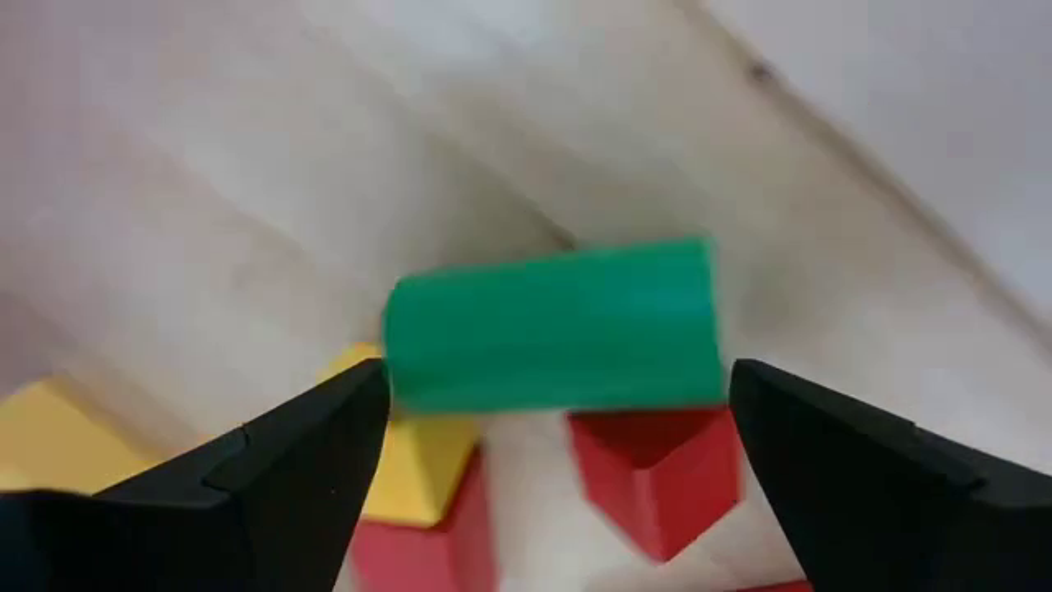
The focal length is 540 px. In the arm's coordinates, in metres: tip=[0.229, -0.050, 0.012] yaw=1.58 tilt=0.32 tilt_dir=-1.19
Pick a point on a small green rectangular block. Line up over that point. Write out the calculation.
Small green rectangular block: at (553, 324)
Where the gripper would land: (573, 385)
Gap right in the picture ≈ -0.003 m
Gap up in the picture ≈ 0.018 m
Picture right, in the arm's axes = (cos(yaw), sin(yaw)) = (cos(1.58), sin(1.58)) = (-0.009, 1.000)
Picture up, in the arm's axes = (-sin(yaw), cos(yaw)) = (-1.000, -0.009)
Move = gap right × picture right + gap up × picture up = -0.003 × (-0.009, 1.000) + 0.018 × (-1.000, -0.009) = (-0.018, -0.003) m
Goal = tip + move = (0.229, -0.050) + (-0.018, -0.003) = (0.211, -0.053) m
Length of the move = √((-0.018)² + (-0.003)²) = 0.018 m
Lined up to begin with (within 0.02 m)? 0.018 < 0.02, so yes
